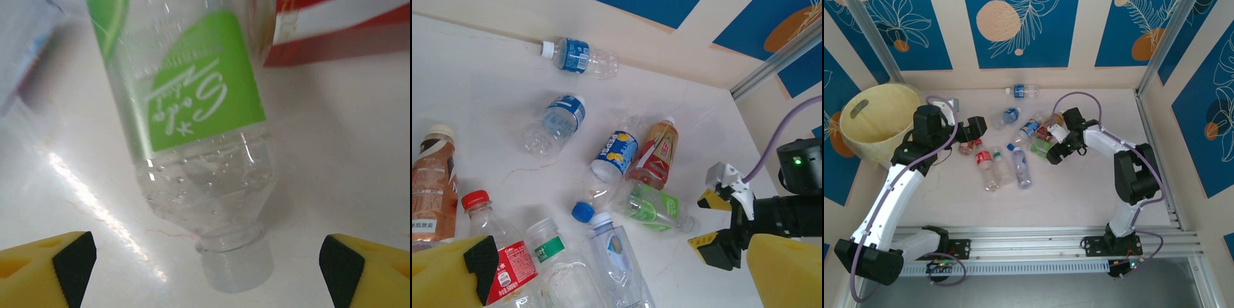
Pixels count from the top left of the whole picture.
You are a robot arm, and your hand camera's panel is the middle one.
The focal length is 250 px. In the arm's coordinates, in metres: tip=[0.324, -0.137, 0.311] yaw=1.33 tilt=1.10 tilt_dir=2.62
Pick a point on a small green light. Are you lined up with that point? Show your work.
Small green light: pixel (796, 160)
Spot straight below the gripper: (517, 291)
Offset right in the picture ≈ 0.263 m
Offset up in the picture ≈ 0.135 m
Picture right, in the arm's axes = (cos(yaw), sin(yaw)) = (cos(1.33), sin(1.33)) = (0.238, 0.971)
Picture up, in the arm's axes = (-sin(yaw), cos(yaw)) = (-0.971, 0.238)
Move = offset right × picture right + offset up × picture up = 0.263 × (0.238, 0.971) + 0.135 × (-0.971, 0.238) = (-0.068, 0.288) m
Goal = tip + move = (0.324, -0.137) + (-0.068, 0.288) = (0.256, 0.151) m
Distance to move = √((-0.068)² + 0.288²) = 0.296 m
Lined up (within 0.02 m)? 0.296 ≥ 0.02, so no
